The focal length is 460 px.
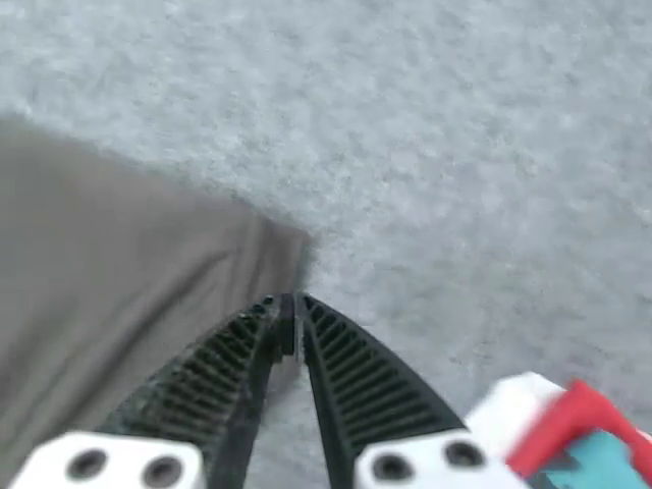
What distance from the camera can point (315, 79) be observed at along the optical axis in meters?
0.177

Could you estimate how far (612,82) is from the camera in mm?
186

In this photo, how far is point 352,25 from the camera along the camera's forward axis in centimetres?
17.7

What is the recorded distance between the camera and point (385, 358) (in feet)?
0.332

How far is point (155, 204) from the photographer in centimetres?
17.7

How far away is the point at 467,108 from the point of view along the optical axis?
0.600ft

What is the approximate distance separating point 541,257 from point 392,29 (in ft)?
0.358

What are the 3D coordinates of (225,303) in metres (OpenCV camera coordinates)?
(-0.038, 0.025, 0.183)

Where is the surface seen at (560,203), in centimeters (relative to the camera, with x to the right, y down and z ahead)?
(9.8, -1.5, 19.0)

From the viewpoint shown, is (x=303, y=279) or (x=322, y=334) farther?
(x=303, y=279)

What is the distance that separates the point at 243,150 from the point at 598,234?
14.9cm

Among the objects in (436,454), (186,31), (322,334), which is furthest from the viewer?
(186,31)

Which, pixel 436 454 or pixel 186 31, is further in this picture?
pixel 186 31

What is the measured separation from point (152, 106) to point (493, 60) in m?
0.132

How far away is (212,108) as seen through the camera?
0.175m

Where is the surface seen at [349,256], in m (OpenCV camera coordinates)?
(0.012, 0.007, 0.185)

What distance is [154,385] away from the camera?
0.091 m

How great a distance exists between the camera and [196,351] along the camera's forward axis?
10.1 centimetres

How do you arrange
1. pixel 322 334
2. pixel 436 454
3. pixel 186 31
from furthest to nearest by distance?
1. pixel 186 31
2. pixel 322 334
3. pixel 436 454

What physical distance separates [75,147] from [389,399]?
149 millimetres

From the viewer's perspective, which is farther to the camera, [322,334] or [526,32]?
[526,32]

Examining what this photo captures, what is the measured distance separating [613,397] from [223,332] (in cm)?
18.1

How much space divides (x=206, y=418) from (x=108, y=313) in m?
0.113
